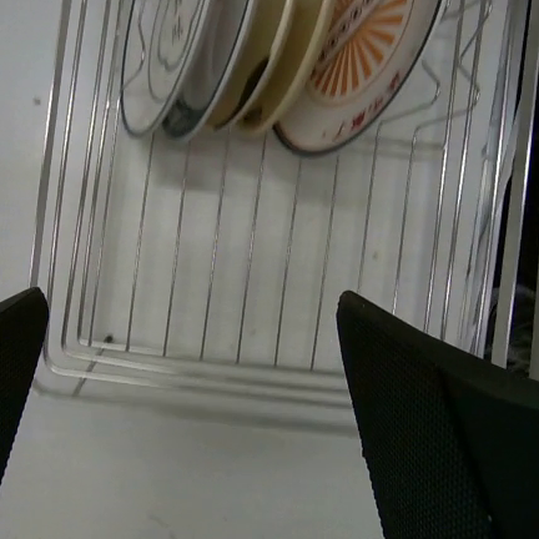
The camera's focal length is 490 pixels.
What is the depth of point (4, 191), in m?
0.416
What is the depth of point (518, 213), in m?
0.423
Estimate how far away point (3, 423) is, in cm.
11.9
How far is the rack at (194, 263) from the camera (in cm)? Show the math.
Real span ≈ 39.7 cm
Opposite edges: (45, 142), (503, 188)
Span in the image = sqrt((503 - 45)^2 + (188 - 142)^2) = 460 px
Distance from the camera = focal length * real span / span in the image = 490 * 39.7 / 460 = 42.3 cm
